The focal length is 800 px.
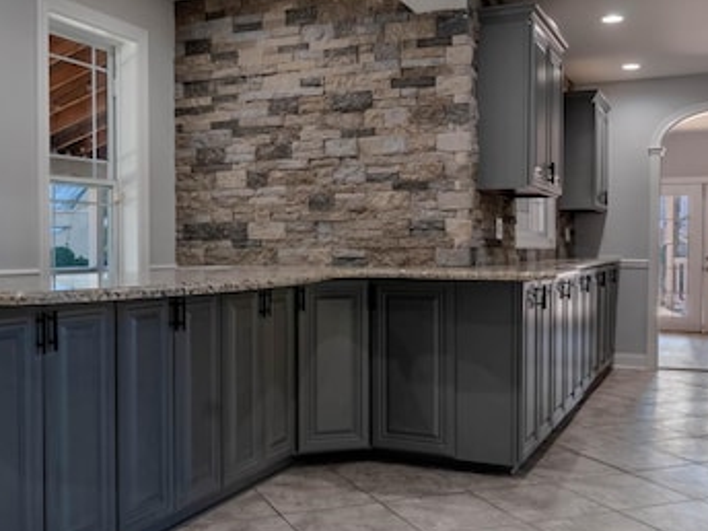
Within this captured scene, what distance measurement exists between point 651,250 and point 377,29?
12.8ft

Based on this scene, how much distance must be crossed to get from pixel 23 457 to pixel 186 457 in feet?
2.54

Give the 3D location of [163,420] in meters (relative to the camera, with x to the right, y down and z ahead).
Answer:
(-0.68, 0.55, 2.83)

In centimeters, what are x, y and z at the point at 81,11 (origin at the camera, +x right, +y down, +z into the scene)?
(-144, -134, 419)

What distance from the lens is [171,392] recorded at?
113 inches

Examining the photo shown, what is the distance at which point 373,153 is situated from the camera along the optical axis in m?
4.50

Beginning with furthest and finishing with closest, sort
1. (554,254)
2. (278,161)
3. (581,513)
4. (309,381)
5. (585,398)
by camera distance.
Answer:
(554,254), (585,398), (278,161), (309,381), (581,513)

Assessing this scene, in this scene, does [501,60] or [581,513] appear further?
[501,60]

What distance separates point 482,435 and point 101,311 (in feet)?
6.49

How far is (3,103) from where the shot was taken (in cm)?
371

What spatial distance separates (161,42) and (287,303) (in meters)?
2.14

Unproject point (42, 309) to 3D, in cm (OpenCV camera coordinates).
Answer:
(-91, 13, 232)

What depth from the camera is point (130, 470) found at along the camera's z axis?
2.69 meters

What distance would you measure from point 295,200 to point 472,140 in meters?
1.09

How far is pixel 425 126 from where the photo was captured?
4380 mm

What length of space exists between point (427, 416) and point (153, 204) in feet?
7.02

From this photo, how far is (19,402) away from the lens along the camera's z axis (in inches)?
89.1

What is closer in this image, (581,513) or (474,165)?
(581,513)

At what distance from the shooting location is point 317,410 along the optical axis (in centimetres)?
388

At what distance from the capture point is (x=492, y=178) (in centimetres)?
443

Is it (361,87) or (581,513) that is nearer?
(581,513)

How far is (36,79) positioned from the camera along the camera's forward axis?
3.89 m

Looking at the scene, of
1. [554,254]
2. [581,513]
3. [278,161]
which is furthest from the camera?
[554,254]
